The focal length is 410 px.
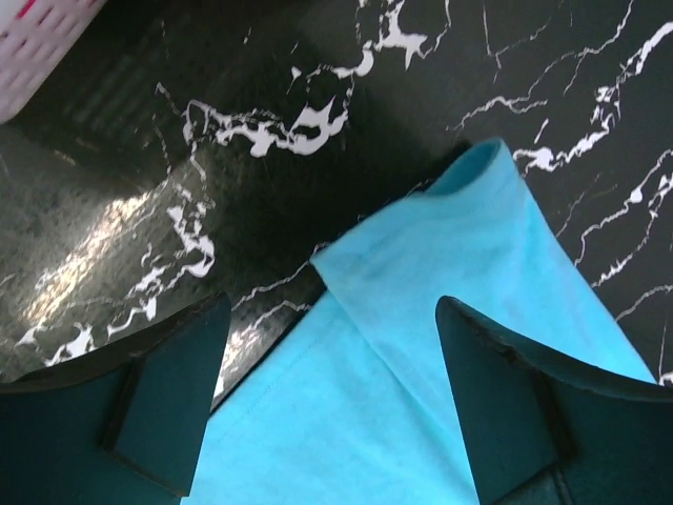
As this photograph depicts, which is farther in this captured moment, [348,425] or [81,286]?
[348,425]

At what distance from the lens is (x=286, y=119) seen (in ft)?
0.548

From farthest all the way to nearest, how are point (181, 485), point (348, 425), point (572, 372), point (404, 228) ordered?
point (348, 425)
point (404, 228)
point (181, 485)
point (572, 372)

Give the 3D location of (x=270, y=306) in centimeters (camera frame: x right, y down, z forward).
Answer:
(-3.0, 2.3, 18.4)

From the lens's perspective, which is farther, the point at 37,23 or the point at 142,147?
the point at 142,147

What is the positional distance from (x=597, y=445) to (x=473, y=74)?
157 millimetres

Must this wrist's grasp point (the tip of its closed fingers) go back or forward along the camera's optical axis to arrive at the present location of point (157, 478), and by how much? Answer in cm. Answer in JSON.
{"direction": "back", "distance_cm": 5.5}

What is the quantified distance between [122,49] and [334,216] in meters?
0.103

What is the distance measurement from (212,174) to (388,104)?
7.9cm

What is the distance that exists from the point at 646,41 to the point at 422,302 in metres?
0.155

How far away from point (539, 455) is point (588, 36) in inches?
7.19

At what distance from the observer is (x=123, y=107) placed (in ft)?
0.514

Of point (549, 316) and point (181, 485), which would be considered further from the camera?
point (549, 316)

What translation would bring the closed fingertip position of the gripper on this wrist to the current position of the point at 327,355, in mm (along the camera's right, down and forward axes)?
(-3, 27, 44)

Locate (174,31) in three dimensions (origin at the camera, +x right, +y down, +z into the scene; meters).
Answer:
(-0.062, -0.085, 0.153)

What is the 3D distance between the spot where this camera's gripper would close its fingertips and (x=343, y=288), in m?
0.038

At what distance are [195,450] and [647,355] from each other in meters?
0.238

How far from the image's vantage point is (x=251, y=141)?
16.7 cm

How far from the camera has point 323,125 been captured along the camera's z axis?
0.170m

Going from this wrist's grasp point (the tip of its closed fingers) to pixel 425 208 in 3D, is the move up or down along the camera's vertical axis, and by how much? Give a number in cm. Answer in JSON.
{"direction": "up", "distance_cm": 4.0}

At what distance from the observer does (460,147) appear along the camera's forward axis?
0.594 feet

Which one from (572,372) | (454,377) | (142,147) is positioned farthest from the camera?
(142,147)

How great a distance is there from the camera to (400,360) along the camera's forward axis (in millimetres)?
200

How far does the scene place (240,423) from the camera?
0.195 meters

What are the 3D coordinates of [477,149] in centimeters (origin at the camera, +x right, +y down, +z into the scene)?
(6.1, -4.6, 17.7)

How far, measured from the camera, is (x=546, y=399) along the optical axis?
0.077m

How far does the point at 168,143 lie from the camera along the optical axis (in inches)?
6.38
